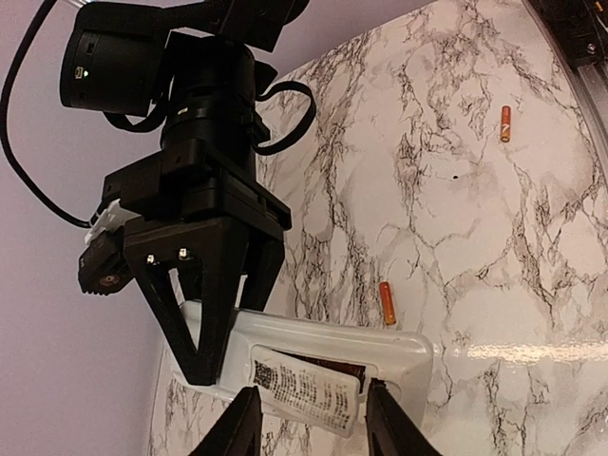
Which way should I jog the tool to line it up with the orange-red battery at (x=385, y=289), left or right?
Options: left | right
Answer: right
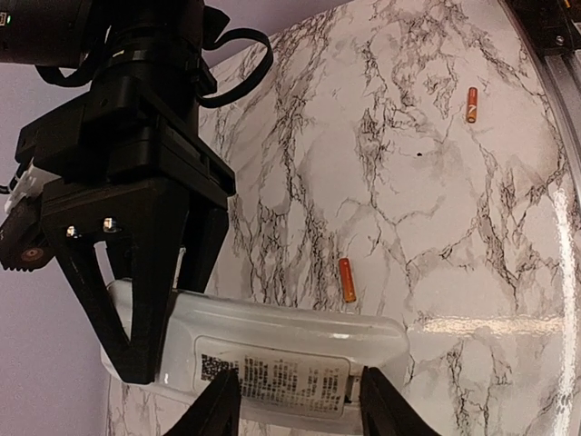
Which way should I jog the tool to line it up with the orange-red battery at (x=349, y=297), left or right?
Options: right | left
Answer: right
